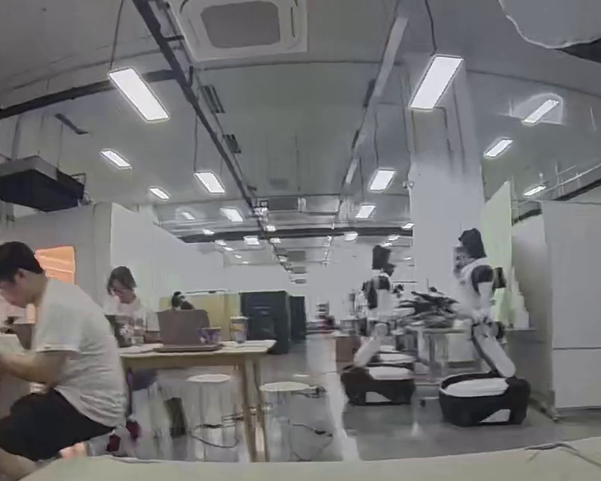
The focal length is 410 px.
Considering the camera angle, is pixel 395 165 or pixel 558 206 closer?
pixel 558 206

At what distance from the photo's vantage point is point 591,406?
2.668 meters

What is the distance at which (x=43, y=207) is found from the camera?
6602mm

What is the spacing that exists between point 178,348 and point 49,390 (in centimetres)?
69.4

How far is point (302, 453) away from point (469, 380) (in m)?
1.494

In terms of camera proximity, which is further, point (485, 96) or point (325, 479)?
point (485, 96)

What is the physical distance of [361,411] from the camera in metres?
3.435

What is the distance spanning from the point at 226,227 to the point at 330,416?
6173mm

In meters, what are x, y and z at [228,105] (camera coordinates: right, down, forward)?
(-1.344, -2.637, 7.682)

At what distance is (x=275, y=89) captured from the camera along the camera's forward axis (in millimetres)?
7275

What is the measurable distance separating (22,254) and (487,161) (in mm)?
8326

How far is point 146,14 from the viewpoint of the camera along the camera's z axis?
3.227m

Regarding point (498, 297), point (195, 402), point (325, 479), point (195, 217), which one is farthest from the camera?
point (195, 217)

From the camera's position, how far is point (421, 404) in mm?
3532

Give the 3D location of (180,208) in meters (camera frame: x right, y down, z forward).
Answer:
(-2.600, -0.771, 8.773)

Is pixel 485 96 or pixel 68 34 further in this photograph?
pixel 485 96

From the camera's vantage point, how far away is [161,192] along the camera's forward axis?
8.567 m

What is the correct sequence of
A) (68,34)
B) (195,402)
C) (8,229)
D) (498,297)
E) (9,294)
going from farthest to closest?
1. (8,229)
2. (68,34)
3. (498,297)
4. (195,402)
5. (9,294)

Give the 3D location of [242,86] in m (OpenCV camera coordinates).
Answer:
(-1.014, -2.824, 7.164)

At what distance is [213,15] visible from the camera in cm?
298.3

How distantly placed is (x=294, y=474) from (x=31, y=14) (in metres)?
6.152

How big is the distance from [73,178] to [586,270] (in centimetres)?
764.5

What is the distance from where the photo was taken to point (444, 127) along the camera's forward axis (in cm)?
628.1
